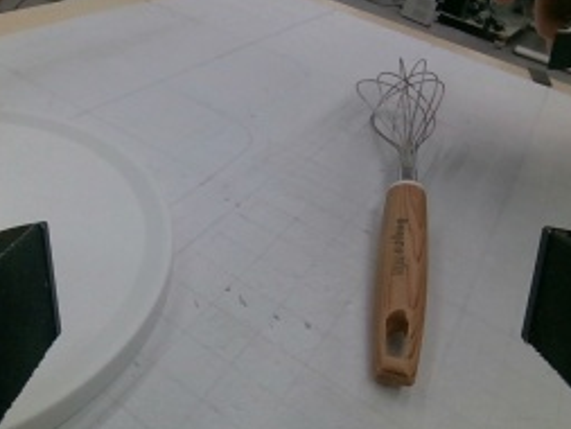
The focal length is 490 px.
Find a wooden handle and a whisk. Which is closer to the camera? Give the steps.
Wooden handle: at (402, 251), depth ≈ 23.6 cm
Whisk: at (409, 91), depth ≈ 45.2 cm
Compare the depths: 23.6 < 45.2
Closer: wooden handle
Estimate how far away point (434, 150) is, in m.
0.372
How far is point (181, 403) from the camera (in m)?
0.178
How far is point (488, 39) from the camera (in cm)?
275.9
